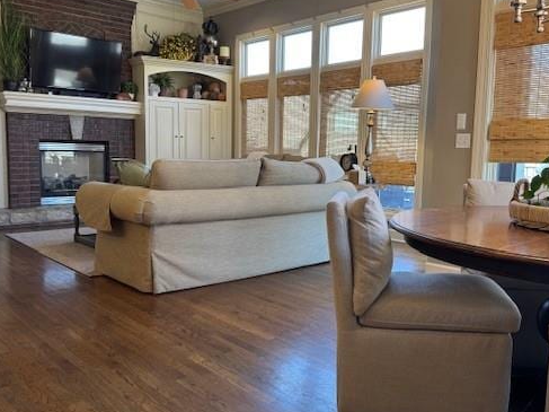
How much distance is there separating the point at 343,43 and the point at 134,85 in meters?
3.10

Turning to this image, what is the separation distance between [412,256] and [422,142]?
133cm

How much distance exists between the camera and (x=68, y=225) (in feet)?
21.1

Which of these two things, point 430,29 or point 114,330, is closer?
point 114,330

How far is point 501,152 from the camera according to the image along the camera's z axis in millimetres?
3877

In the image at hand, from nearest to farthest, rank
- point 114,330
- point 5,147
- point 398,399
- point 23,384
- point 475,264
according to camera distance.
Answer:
point 475,264, point 398,399, point 23,384, point 114,330, point 5,147

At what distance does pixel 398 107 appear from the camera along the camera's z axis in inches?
216

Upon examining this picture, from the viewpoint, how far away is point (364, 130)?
584 cm

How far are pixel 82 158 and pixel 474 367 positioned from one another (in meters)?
6.42

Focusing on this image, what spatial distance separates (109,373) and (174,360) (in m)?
0.29

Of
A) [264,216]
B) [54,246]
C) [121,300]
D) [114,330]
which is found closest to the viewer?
[114,330]

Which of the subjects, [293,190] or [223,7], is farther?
[223,7]

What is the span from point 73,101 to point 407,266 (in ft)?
15.8

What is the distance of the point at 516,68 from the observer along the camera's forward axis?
12.4 ft

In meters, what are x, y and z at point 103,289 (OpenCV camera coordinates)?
(-1.22, 0.59, 3.51)

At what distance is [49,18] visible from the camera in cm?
653

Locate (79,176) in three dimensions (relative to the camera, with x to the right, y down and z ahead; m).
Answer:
(-2.77, -0.42, 7.01)

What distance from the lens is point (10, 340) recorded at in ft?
8.44

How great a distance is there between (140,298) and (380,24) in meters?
4.21

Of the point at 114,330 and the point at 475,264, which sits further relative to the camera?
the point at 114,330

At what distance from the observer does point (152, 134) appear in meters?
7.17

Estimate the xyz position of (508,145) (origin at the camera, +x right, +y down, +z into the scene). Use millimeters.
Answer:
(1851, -480, 3837)

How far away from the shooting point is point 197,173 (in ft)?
11.2
